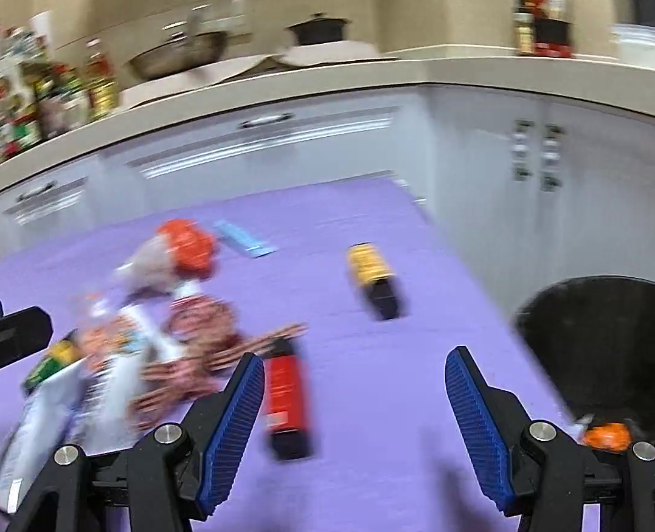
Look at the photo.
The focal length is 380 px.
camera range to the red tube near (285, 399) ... 16.8 centimetres.
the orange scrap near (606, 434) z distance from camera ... 31.5 centimetres.
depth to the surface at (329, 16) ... 118.3 centimetres.
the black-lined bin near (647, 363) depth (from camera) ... 31.9 centimetres.
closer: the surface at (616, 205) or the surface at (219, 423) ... The surface at (219, 423).
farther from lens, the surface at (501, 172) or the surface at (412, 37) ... The surface at (412, 37).
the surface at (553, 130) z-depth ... 49.4 centimetres.
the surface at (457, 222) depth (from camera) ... 91.5 centimetres.
